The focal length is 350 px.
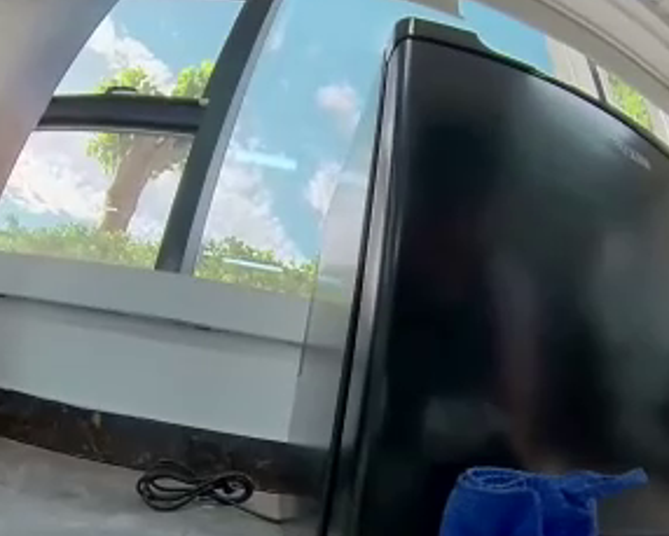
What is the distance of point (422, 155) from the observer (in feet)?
0.745

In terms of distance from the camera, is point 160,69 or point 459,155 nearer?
point 459,155

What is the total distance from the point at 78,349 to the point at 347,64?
1475mm

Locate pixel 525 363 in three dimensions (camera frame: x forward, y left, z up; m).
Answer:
(0.190, -0.114, -0.052)

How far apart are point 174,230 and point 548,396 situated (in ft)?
3.295

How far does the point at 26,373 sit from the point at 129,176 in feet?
2.514

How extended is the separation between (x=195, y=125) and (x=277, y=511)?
1.190 meters

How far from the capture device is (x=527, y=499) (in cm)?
12.1

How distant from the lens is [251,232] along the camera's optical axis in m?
1.142

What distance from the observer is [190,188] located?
1.037 m

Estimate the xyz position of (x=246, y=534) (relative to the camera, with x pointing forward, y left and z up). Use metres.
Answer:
(0.353, 0.113, -0.334)

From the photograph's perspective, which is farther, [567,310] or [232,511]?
[232,511]

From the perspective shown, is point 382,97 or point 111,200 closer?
point 382,97

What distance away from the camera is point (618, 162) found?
0.266 m

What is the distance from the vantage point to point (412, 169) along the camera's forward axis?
0.729 feet

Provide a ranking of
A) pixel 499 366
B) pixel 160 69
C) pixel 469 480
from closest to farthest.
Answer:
pixel 469 480 < pixel 499 366 < pixel 160 69

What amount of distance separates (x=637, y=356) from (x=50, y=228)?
1446mm

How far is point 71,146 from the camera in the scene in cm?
114.2

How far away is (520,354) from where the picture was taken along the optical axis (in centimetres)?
19.2

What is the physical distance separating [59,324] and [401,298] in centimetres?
73.6

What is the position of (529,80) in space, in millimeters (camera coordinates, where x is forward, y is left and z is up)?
(273, -158, 162)

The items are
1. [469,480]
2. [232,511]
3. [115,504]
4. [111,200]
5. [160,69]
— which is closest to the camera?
[469,480]

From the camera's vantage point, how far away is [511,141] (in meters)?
0.244
